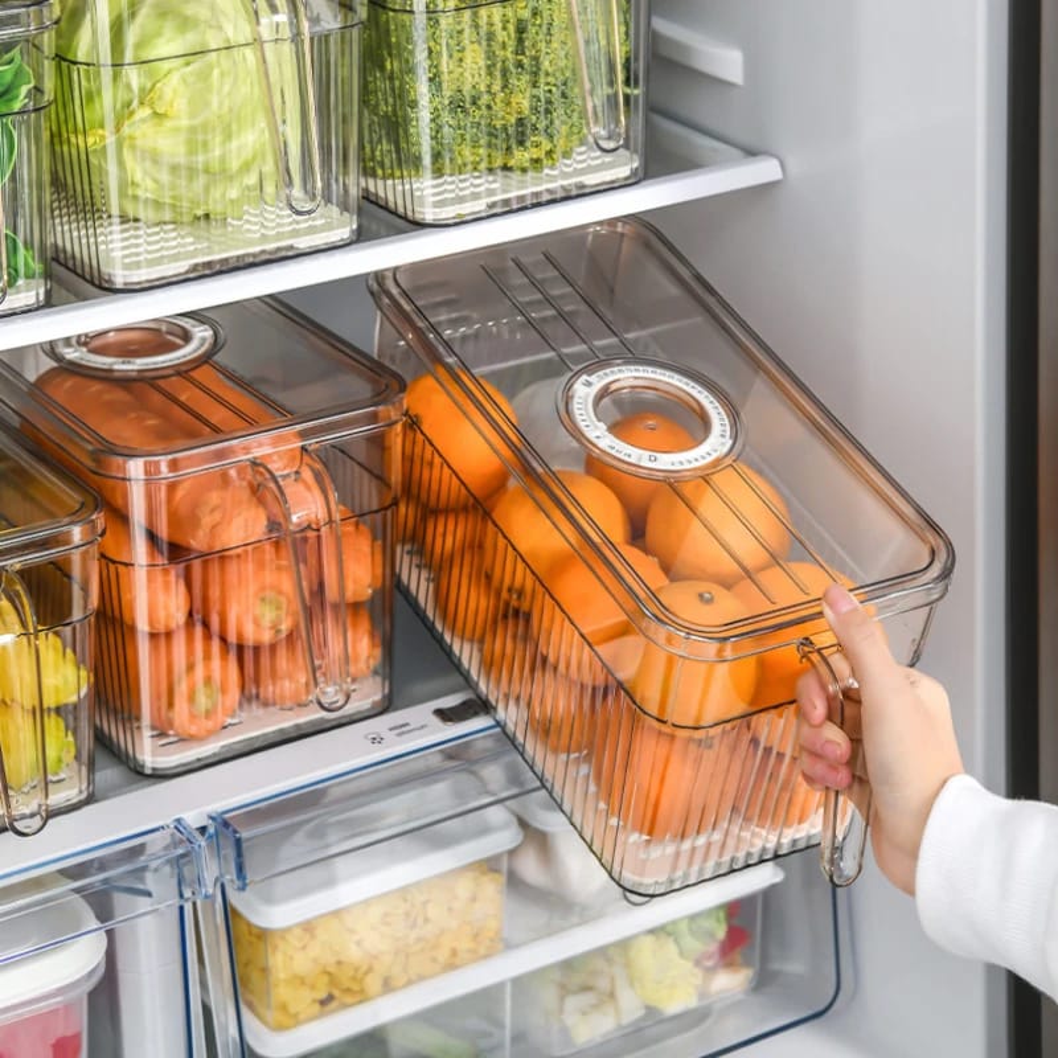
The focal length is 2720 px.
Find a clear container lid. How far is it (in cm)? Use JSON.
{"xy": [676, 374], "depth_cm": 127.0}
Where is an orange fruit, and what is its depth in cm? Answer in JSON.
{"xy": [700, 673], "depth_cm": 115.4}
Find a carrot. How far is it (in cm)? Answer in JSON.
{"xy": [154, 503], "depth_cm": 116.4}
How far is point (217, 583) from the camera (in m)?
1.190
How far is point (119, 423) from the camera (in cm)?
118.5
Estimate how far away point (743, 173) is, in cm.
127.6
